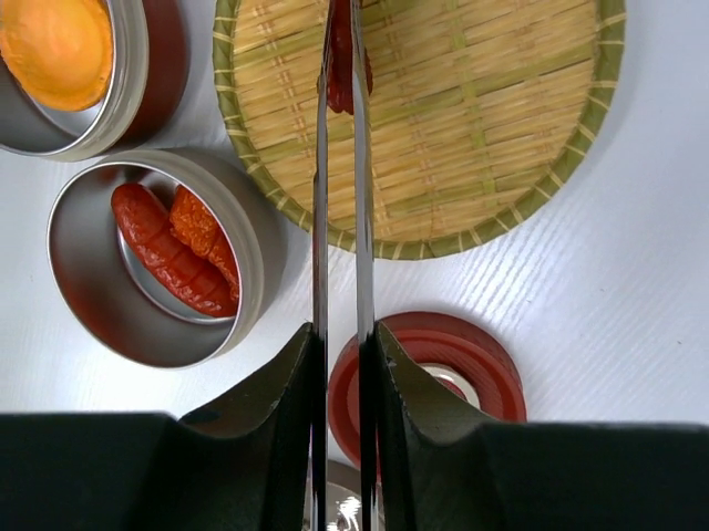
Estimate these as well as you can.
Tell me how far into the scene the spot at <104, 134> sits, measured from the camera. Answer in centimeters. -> About 20.2 centimeters.
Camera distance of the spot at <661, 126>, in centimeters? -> Looks like 19.5 centimeters.
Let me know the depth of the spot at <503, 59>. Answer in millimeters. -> The depth is 190 millimeters.
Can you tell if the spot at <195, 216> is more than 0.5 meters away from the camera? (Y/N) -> N
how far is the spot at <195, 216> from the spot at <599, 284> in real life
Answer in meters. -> 0.211 meters
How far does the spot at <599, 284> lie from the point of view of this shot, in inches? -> About 8.8 inches from the camera.
